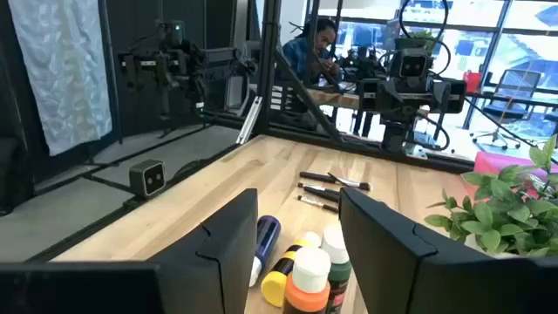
Does the point at (227, 58) or the point at (146, 245) sit farther from the camera? Reply in plain English.
Answer: That would be the point at (227, 58).
Please tell me whether the point at (497, 214) or the point at (82, 140) is farther from the camera. Reply in plain English.
Answer: The point at (82, 140).
Need to know the nearer one: the point at (178, 76) or the point at (375, 285). Reply in plain English.
Answer: The point at (375, 285) sits closer.
Distance between the point at (497, 214) and the point at (178, 76) please
No need to be exact. Reply in plain English.
Answer: Around 31 in.
